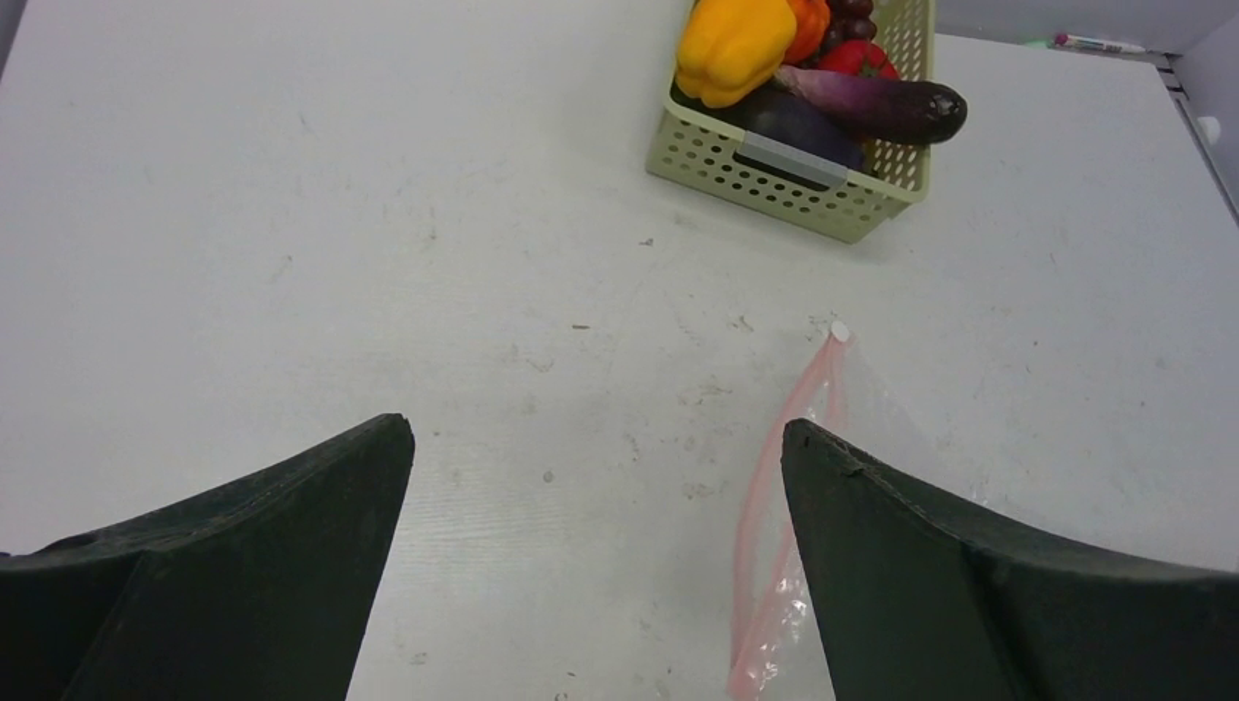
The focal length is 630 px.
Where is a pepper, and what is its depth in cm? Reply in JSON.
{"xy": [737, 37], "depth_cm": 43.0}
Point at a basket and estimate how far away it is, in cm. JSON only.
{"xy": [721, 159], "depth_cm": 47.6}
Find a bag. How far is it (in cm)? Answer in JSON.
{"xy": [840, 397], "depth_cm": 47.7}
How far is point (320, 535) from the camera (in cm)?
10.5
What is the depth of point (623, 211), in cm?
49.8
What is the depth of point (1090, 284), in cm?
57.9
